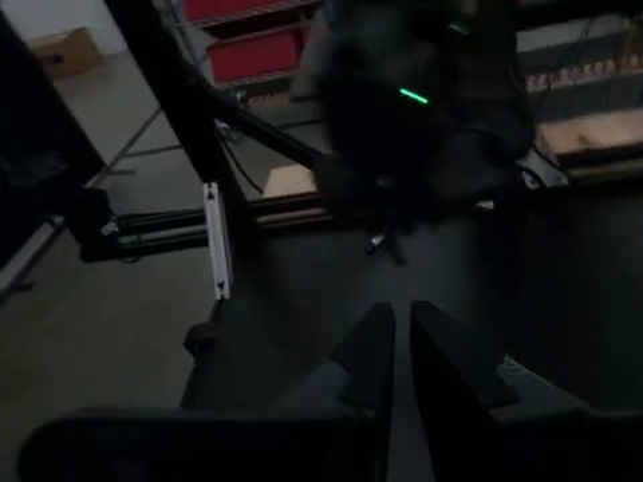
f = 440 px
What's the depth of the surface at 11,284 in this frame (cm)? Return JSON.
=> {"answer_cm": 223.2}
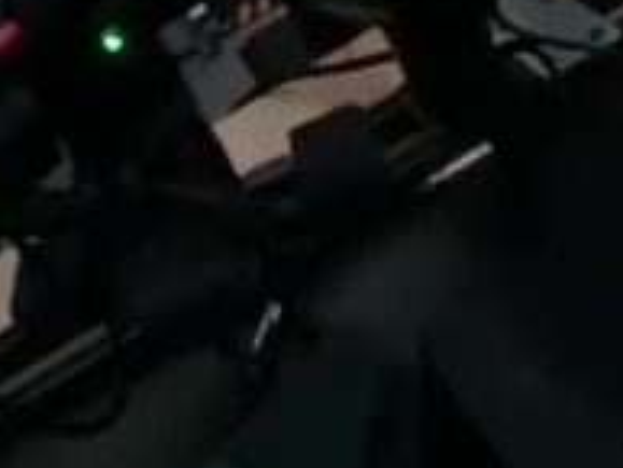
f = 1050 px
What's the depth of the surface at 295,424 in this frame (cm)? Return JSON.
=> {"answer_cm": 7.9}
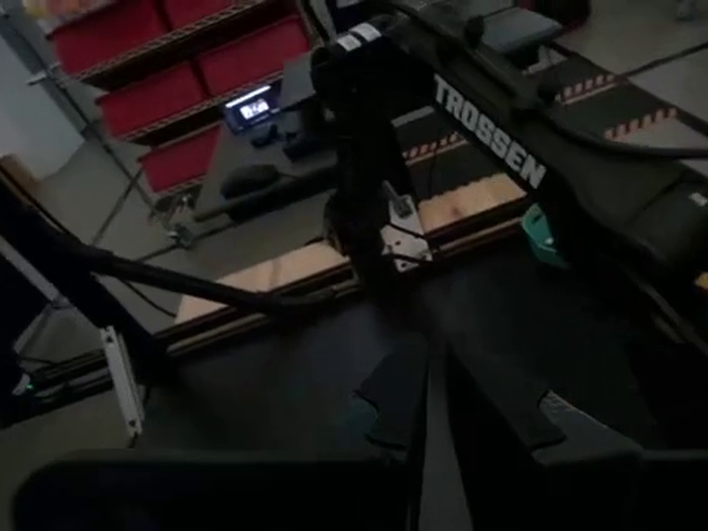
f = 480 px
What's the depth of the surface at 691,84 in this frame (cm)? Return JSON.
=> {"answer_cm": 229.2}
